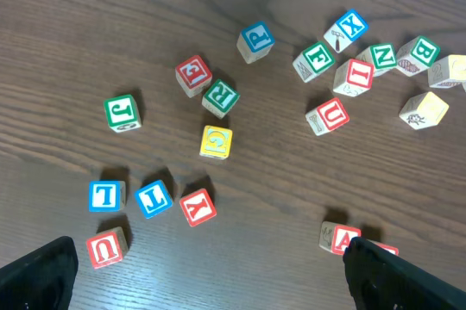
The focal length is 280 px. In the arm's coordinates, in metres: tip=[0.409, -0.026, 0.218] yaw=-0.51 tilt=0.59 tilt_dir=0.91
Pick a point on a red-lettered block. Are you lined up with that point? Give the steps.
Red-lettered block: at (198, 206)
Going straight down, the gripper lands at: (187, 211)
Error right in the picture ~ 0.010 m
Error up in the picture ~ 0.006 m
Picture right, in the arm's axes = (cos(yaw), sin(yaw)) = (cos(-0.51), sin(-0.51)) = (0.873, -0.488)
Picture up, in the arm's axes = (-sin(yaw), cos(yaw)) = (0.488, 0.873)
Move = error right * picture right + error up * picture up = 0.010 * (0.873, -0.488) + 0.006 * (0.488, 0.873) = (0.012, 0.000) m
Goal = tip + move = (0.409, -0.026) + (0.012, 0.000) = (0.421, -0.026) m
Distance to move = sqrt(0.012**2 + 0.000**2) = 0.012 m
Lined up (within 0.02 m)? 0.012 < 0.02, so yes
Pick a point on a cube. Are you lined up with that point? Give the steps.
Cube: at (350, 27)
Going straight down, the gripper lands at: (187, 211)
Error right in the picture ~ 0.182 m
Error up in the picture ~ 0.209 m
Picture right, in the arm's axes = (cos(yaw), sin(yaw)) = (cos(-0.51), sin(-0.51)) = (0.873, -0.488)
Picture up, in the arm's axes = (-sin(yaw), cos(yaw)) = (0.488, 0.873)
Move = error right * picture right + error up * picture up = 0.182 * (0.873, -0.488) + 0.209 * (0.488, 0.873) = (0.261, 0.094) m
Goal = tip + move = (0.409, -0.026) + (0.261, 0.094) = (0.670, 0.068) m
Distance to move = sqrt(0.261**2 + 0.094**2) = 0.277 m
Lined up (within 0.02 m)? 0.277 >= 0.02, so no
